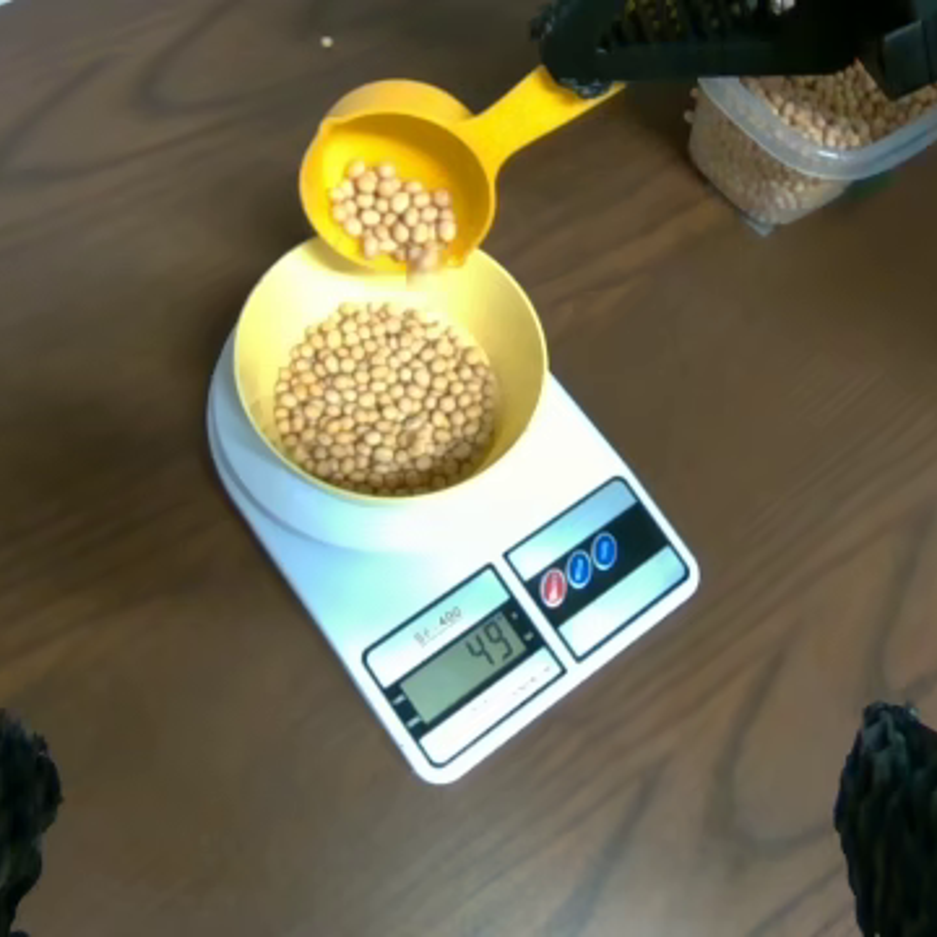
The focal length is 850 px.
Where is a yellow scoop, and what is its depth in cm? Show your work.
Position in the image: (399, 121)
Edge pixels: (455, 99), (468, 254)
Size in pixels = √((468 − 455)² + (254 − 99)²) = 156 px
Actual size ≈ 4.9 cm
Depth = focal length × actual size ÷ size in pixels = 850 × 4.9 ÷ 156 = 26.7 cm
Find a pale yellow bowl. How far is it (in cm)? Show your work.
Position in the image: (311, 282)
Edge pixels: (236, 363), (542, 384)
Size in pixels = √((542 − 236)² + (384 − 363)²) = 307 px
Actual size ≈ 11.8 cm
Depth = focal length × actual size ÷ size in pixels = 850 × 11.8 ÷ 307 = 32.7 cm
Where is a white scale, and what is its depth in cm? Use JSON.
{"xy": [480, 597], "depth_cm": 35.4}
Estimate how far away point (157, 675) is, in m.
0.348
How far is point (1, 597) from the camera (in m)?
0.352
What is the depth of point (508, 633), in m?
0.352
